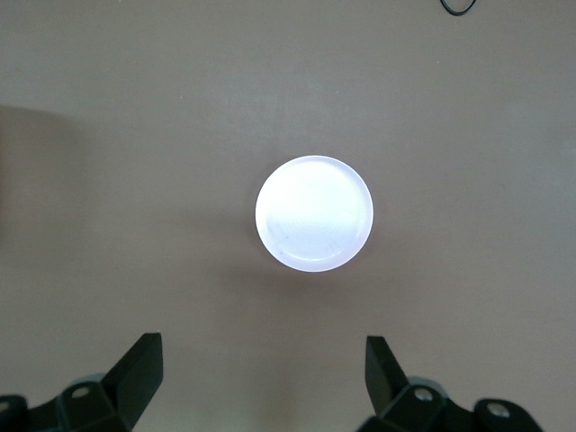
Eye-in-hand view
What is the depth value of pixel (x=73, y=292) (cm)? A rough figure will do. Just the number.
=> 58
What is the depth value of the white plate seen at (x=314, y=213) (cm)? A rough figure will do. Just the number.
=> 55
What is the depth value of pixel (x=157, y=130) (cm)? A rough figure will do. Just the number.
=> 54
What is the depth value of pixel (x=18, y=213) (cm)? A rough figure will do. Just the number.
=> 56
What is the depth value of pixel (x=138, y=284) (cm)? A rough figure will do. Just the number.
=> 58
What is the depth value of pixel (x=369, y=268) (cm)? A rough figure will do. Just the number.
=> 57
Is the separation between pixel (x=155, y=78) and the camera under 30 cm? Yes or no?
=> No
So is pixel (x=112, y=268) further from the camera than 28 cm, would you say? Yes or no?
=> Yes
